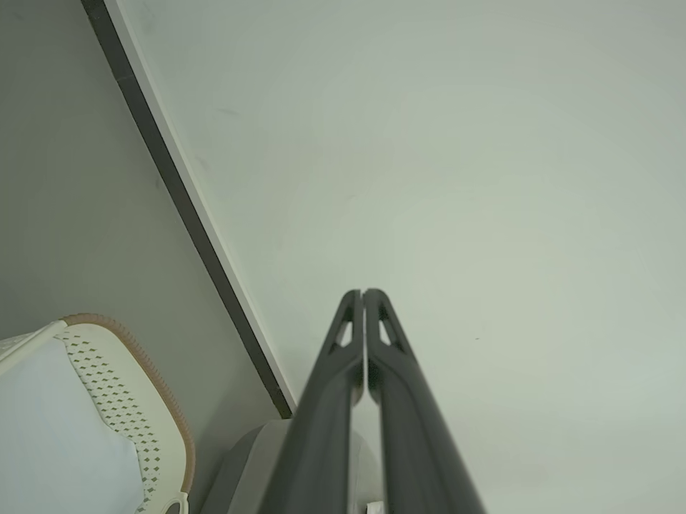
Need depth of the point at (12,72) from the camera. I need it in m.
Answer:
0.480 metres
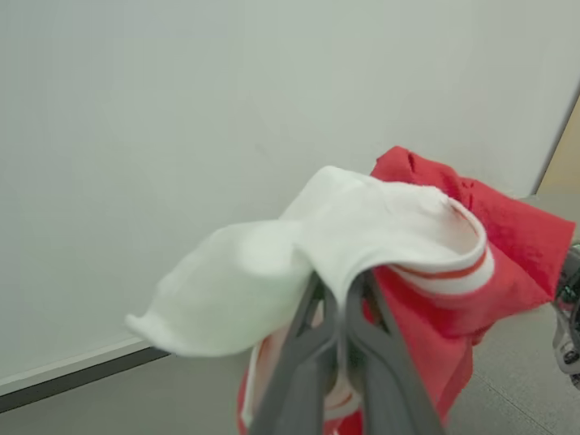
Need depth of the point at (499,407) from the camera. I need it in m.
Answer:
0.410 metres
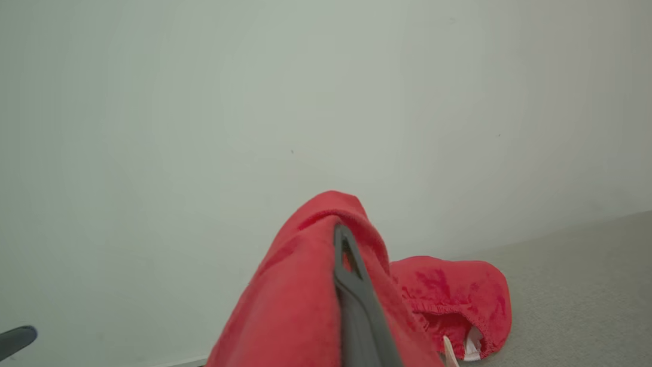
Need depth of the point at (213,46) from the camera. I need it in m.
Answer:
0.684 metres
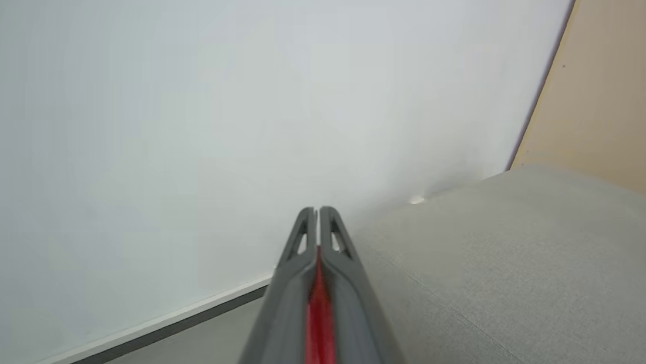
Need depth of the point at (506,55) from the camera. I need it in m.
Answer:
1.094 metres
